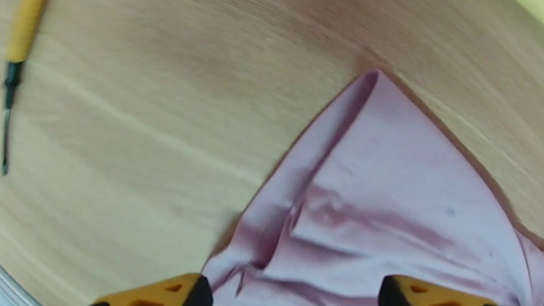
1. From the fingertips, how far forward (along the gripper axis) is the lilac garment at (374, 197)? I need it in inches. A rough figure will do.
3 in more.
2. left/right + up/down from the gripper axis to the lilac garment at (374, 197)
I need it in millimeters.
Aligning the claw with the lilac garment at (374, 197) in gripper coordinates takes 47 mm right and 25 mm down.
